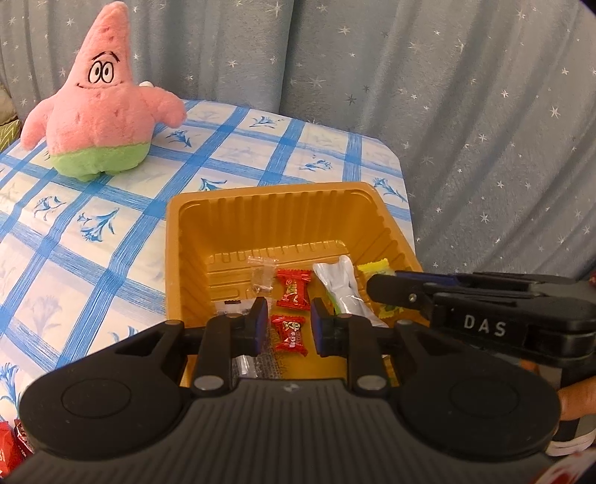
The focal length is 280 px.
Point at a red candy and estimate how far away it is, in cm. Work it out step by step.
Position in the image: (289, 332)
Endpoints: (287, 315), (290, 352)
Span in the image = √((290 − 287)² + (352 − 315)²) = 37 px
Real span ≈ 3.2 cm
Distance from the camera = focal length × real span ÷ span in the image = 280 × 3.2 ÷ 37 = 24.2 cm
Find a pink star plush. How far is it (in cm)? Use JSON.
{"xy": [101, 108], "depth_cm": 25.0}
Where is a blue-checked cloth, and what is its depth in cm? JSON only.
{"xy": [112, 238], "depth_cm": 27.6}
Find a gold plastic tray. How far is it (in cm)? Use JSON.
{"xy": [268, 209], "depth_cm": 27.3}
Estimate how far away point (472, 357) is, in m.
0.06
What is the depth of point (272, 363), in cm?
20.8
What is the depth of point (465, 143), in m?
0.56
